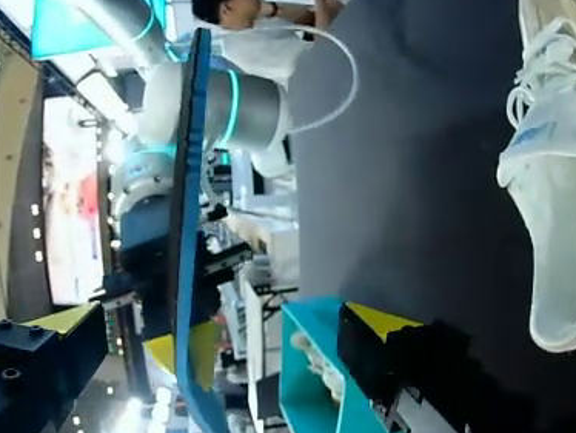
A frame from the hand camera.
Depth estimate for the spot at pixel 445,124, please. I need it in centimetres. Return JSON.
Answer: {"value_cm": 39}
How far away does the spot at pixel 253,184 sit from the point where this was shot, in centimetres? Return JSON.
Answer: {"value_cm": 233}
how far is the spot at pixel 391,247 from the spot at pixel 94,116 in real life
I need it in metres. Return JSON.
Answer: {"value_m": 6.42}
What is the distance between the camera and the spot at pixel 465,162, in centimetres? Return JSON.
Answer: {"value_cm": 37}
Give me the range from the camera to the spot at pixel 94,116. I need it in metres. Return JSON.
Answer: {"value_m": 5.28}
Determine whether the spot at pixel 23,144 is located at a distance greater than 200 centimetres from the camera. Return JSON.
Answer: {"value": true}
